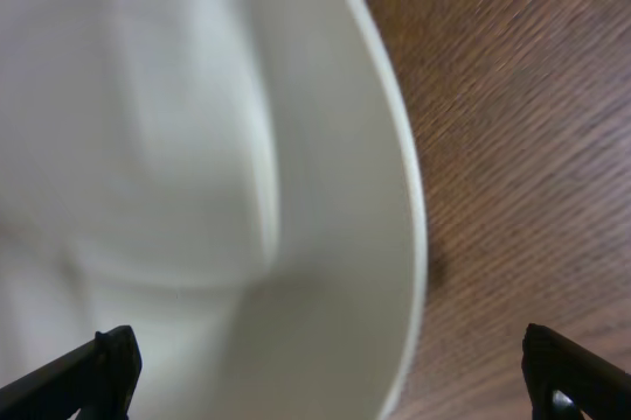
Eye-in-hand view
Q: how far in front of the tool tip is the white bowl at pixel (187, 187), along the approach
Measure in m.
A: 0.046 meters
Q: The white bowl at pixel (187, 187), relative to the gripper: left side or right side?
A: Left
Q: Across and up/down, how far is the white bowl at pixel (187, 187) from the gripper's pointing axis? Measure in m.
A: Left by 0.045 meters, up by 0.025 meters
